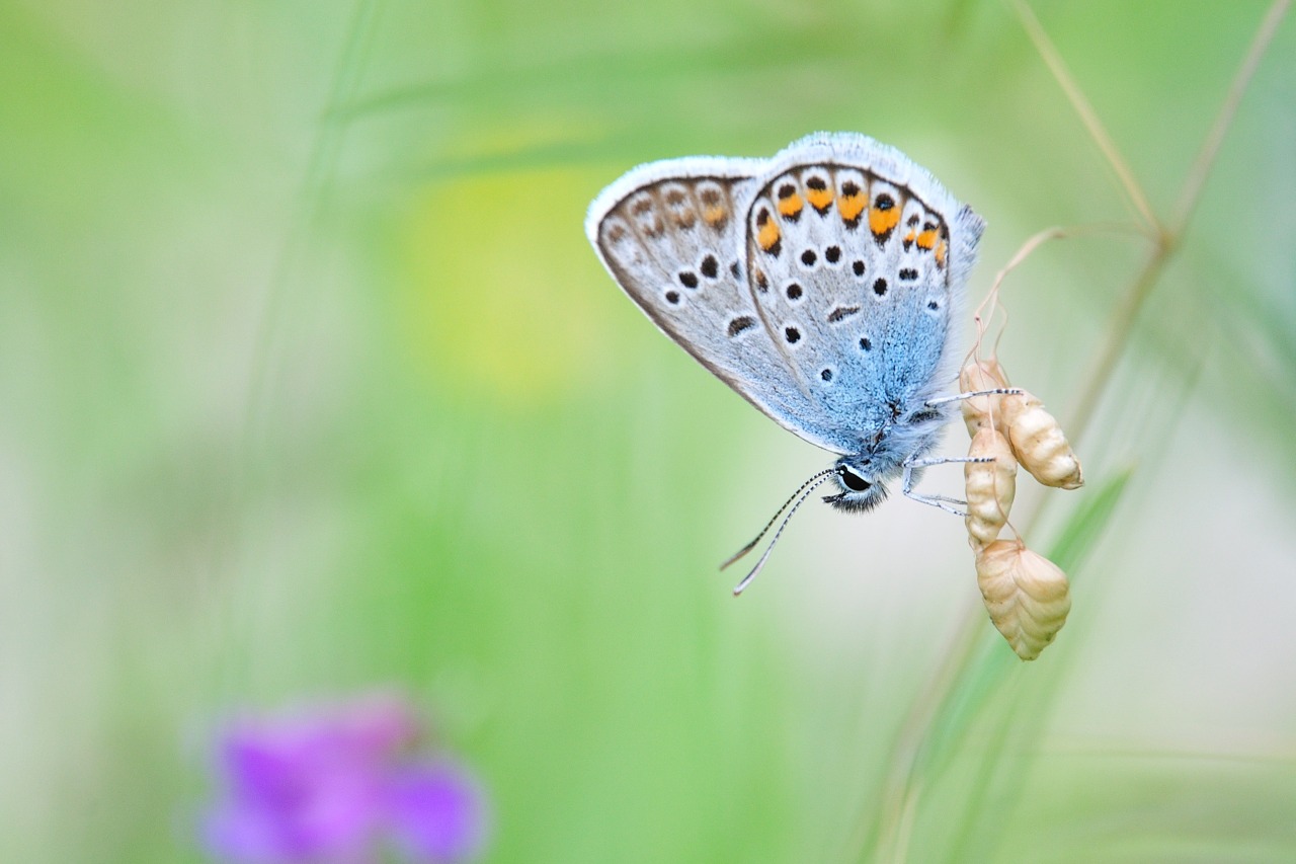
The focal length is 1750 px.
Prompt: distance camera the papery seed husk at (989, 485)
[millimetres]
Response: 55 mm or so.

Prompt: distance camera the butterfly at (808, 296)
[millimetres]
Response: 71 mm or so.

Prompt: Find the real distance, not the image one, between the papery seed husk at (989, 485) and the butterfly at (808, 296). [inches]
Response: They're about 0.7 in apart.

